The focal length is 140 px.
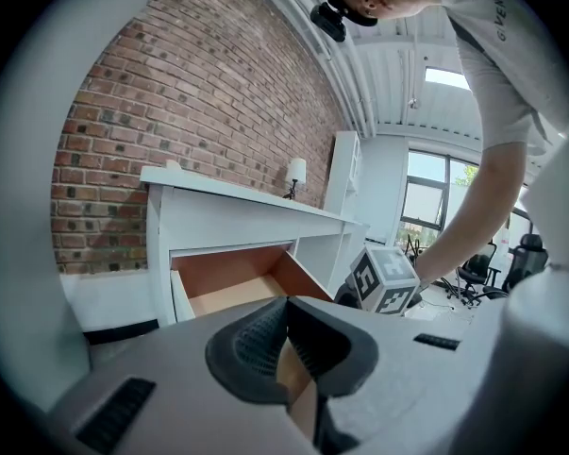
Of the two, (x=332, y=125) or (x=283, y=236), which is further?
(x=332, y=125)

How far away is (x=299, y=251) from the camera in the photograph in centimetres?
96.6

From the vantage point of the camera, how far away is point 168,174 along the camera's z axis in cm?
9.0

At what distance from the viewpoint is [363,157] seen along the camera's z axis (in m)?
2.49

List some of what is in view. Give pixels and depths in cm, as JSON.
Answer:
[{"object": "drawer", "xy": [230, 285], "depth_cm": 30.9}]

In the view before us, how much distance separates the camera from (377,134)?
2.32 metres

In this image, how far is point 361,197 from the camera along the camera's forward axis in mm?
2553

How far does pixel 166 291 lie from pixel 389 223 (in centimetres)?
305.7

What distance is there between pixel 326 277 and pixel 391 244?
7.500 ft

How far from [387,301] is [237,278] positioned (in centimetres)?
29.2

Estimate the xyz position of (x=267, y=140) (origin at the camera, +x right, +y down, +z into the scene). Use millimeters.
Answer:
(-116, -601, 887)

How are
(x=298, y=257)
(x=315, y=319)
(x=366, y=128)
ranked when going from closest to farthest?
(x=315, y=319)
(x=298, y=257)
(x=366, y=128)

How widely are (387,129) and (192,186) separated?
3549 mm

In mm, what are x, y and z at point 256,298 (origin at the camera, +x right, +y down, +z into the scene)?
(-69, 175, 325)

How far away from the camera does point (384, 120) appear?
83.05 inches

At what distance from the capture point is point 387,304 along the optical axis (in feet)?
0.49

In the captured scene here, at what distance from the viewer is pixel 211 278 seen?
245mm
